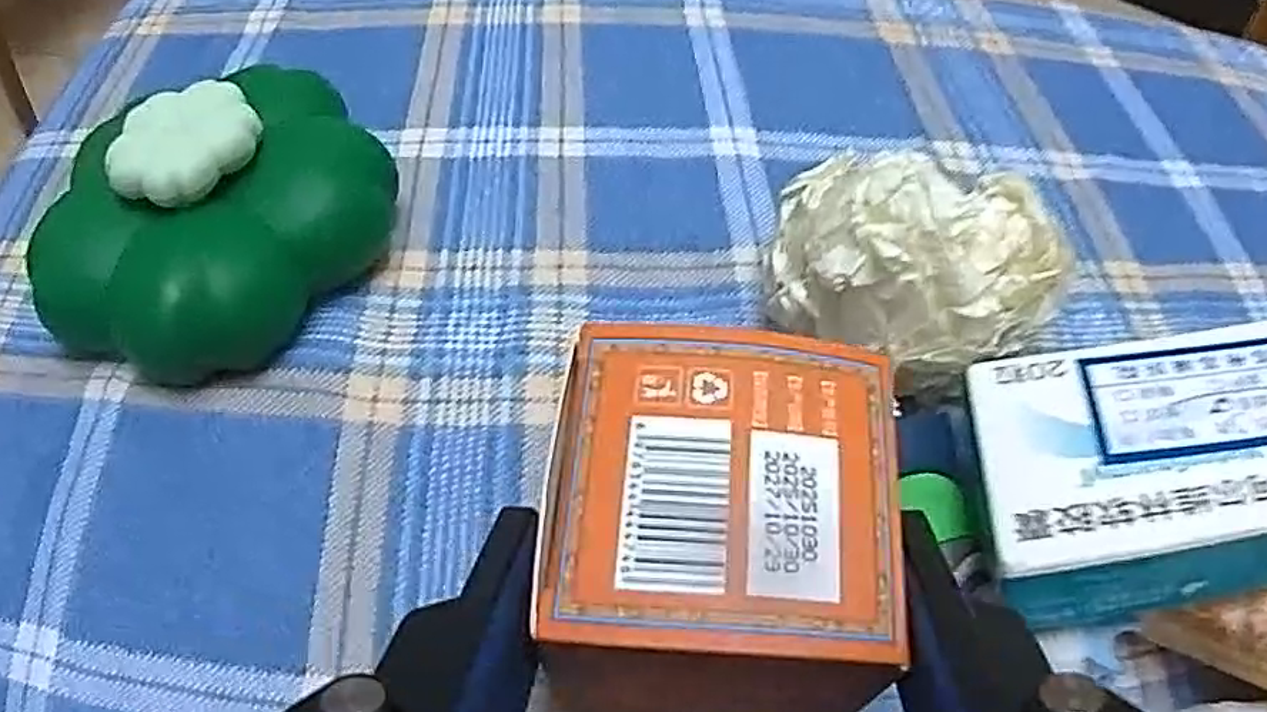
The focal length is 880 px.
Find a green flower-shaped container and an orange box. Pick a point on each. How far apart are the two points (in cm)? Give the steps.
Green flower-shaped container: at (187, 293), depth ≈ 15.9 cm
Orange box: at (718, 557), depth ≈ 9.7 cm
Gap in the image plane ≈ 11.5 cm
Depth gap = 15.9 - 9.7 = 6.2 cm
Distance = sqrt(gap in the image plane^2 + depth gap^2) = sqrt(11.5^2 + 6.2^2) = 13.1 cm
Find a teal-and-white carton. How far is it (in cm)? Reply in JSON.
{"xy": [1257, 454], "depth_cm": 12.8}
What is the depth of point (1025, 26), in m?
0.32
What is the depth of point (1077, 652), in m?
0.14
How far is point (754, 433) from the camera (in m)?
0.11
